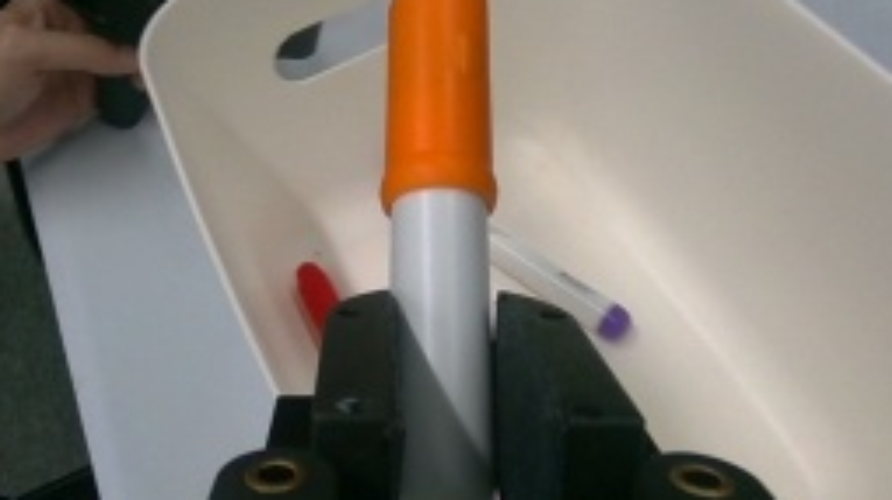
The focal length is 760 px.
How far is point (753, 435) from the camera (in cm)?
30.0
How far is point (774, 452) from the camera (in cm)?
29.6
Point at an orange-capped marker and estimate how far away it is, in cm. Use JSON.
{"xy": [435, 15], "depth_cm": 14.1}
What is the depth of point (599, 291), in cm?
33.1
